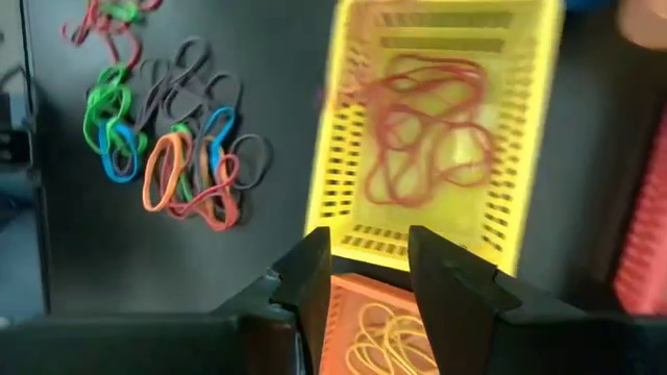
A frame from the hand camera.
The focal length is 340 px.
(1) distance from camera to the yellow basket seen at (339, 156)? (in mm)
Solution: Roughly 218 mm from the viewpoint.
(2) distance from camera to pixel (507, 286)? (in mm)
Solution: Roughly 66 mm from the viewpoint.
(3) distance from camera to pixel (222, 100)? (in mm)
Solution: Roughly 294 mm from the viewpoint.
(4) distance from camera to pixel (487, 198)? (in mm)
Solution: Roughly 218 mm from the viewpoint.
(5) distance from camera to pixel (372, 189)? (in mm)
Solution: Roughly 245 mm from the viewpoint.
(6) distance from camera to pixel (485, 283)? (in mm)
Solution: Roughly 67 mm from the viewpoint.
